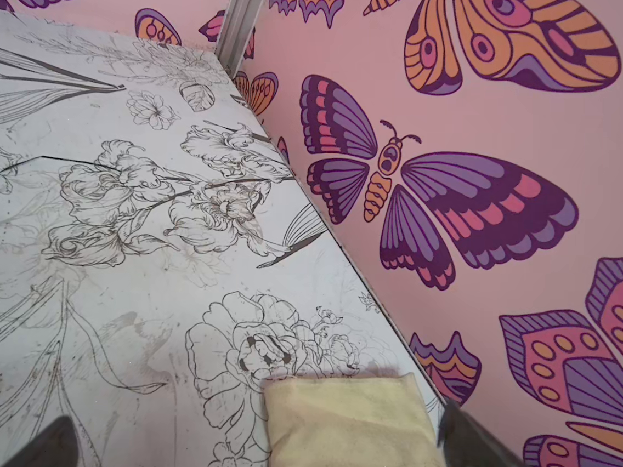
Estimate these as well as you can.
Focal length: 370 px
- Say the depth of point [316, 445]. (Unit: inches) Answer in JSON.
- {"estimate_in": 9.1}
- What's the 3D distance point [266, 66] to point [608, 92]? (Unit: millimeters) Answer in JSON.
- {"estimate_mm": 404}
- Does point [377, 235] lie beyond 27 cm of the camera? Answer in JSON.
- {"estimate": true}
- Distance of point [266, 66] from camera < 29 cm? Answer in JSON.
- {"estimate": false}
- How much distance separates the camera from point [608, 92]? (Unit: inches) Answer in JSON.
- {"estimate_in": 11.0}
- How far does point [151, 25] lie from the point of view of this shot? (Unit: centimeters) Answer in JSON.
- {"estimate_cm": 49.8}
